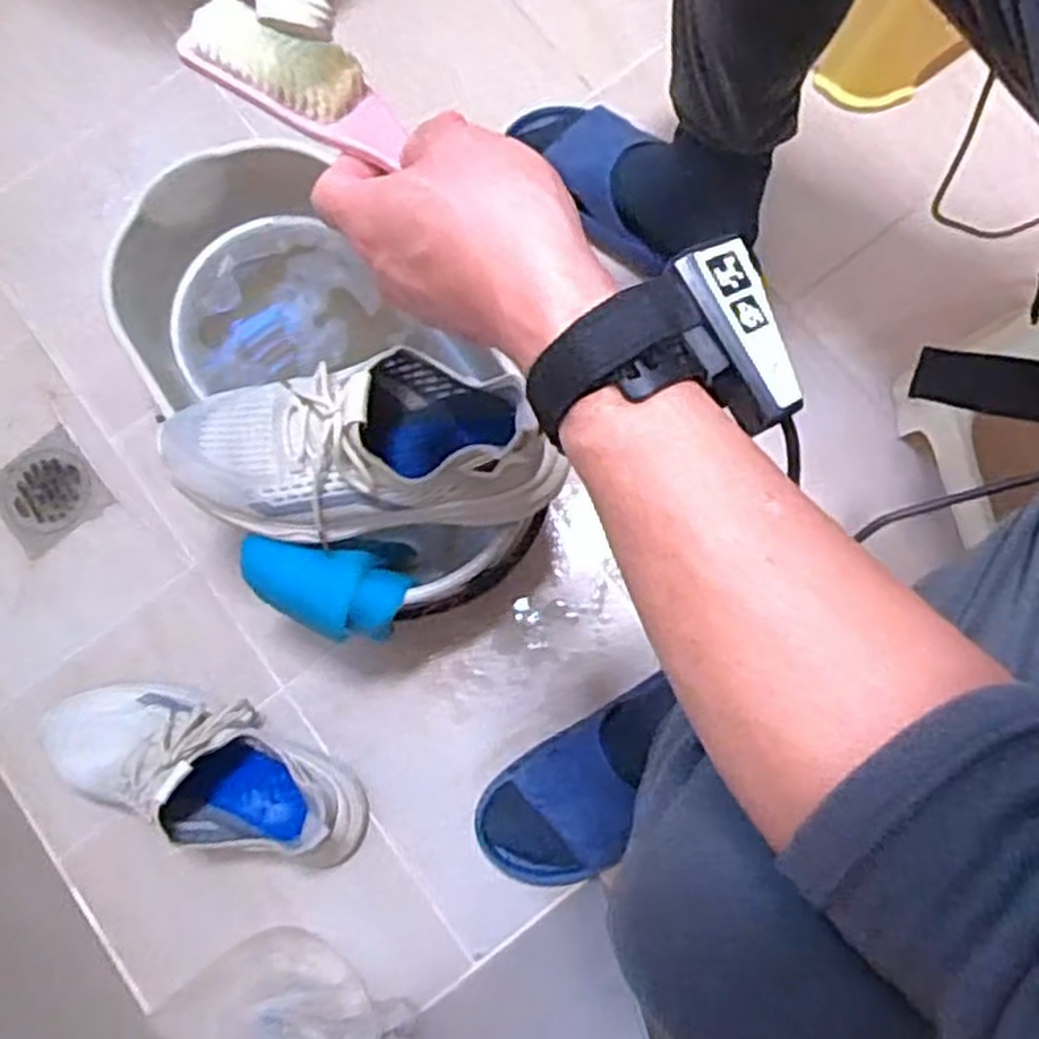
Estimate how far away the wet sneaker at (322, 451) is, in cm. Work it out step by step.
Edge pixels: (164, 466), (537, 428)
Actual size across the view ≈ 25.5 cm
Size in the image = √((537 - 164)² + (466 - 428)²) = 375 px
Focal length ≈ 900 px
Depth = focal length · actual size / size in the image = 900 · 25.5 / 375 = 61.2 cm
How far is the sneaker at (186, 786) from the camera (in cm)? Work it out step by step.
Edge pixels: (43, 745), (369, 803)
Actual size across the view ≈ 27.9 cm
Size in the image = √((369 - 43)² + (803 - 745)²) = 331 px
Depth = focal length · actual size / size in the image = 900 · 27.9 / 331 = 75.9 cm
